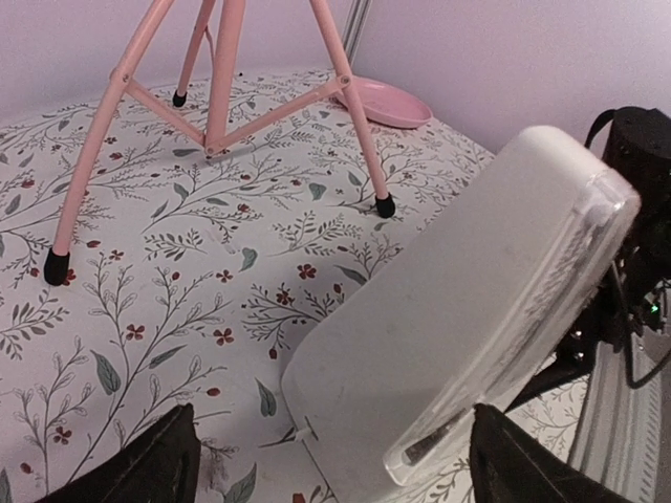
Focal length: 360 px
**Question:** Does point 541,275 or point 145,124 sit farther from the camera?
**Answer:** Point 145,124.

**Question:** How far is point 172,151 from where the picture was taken?
**Answer:** 374 millimeters.

**Question:** Estimate the real-world distance between point 193,481 and point 514,487.
**Answer:** 88 millimeters.

**Question:** what is distance of point 193,481 to the camera
**Answer:** 85 millimeters.

**Question:** How long would a straight line from point 172,151 to point 180,316 be?
**Answer:** 226 millimeters.

**Question:** Taking depth into account, what's the distance between point 145,124 and point 264,110?
**Answer:** 182 millimeters.

